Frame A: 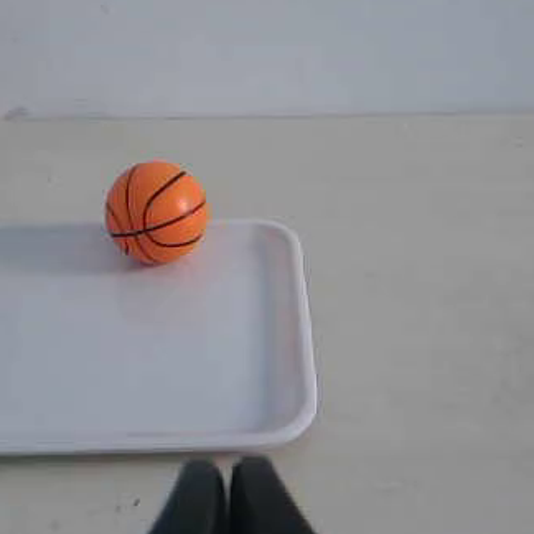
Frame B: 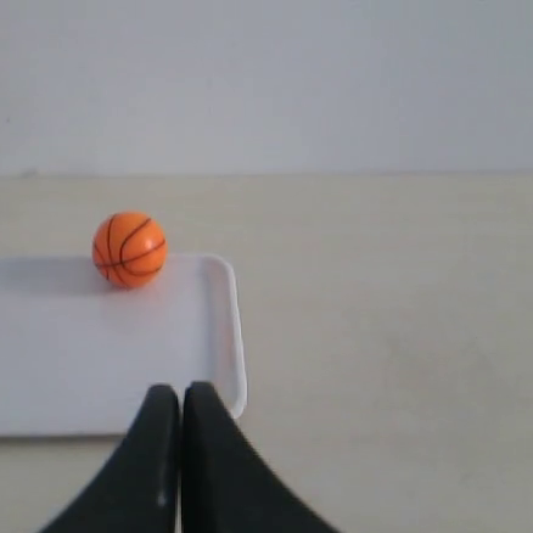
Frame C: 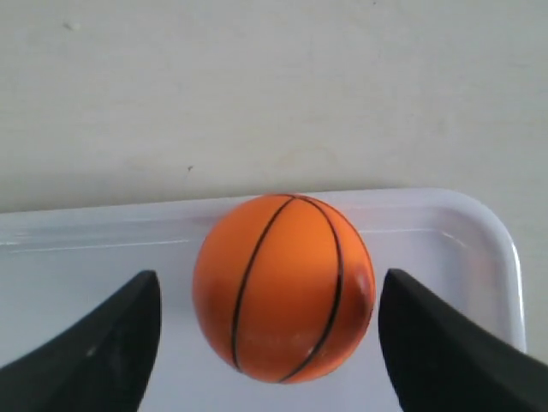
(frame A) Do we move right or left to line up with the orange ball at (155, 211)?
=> left
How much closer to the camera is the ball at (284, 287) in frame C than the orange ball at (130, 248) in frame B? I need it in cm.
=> 34.3 cm
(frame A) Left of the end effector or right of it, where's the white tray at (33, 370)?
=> left
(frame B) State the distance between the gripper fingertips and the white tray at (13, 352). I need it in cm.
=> around 33.4 cm
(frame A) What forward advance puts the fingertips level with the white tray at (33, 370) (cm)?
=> around 27.3 cm
